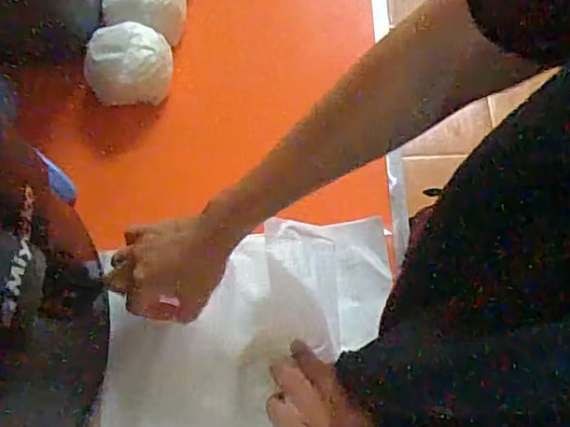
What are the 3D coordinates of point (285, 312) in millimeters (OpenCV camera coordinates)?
(1, 90, 524)

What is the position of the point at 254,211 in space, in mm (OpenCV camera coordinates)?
(-24, -2, 460)

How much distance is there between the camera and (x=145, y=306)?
0.49 meters

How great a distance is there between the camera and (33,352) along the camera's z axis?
0.49m

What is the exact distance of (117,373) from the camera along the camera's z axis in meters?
0.51

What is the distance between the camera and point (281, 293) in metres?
0.53

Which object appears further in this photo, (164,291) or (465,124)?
(164,291)

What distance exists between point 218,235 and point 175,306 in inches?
2.90

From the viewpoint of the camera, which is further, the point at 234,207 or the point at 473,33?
the point at 234,207

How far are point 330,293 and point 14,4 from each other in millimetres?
429

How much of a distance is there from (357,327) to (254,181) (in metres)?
0.17

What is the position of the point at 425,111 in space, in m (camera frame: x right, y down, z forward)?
(0.095, -0.069, 0.397)

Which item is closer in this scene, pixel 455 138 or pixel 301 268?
pixel 455 138

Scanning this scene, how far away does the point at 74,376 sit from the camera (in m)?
0.51

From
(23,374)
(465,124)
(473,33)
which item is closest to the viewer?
(473,33)

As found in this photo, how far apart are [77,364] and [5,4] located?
365 millimetres

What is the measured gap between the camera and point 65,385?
50.1cm

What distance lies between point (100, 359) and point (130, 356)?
0.086 feet

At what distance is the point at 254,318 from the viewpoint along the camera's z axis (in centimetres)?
52.1

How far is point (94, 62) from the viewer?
1.892 ft

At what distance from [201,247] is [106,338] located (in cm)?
13.2

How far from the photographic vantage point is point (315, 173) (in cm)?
44.0

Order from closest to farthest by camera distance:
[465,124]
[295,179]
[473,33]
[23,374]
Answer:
[473,33] → [465,124] → [295,179] → [23,374]
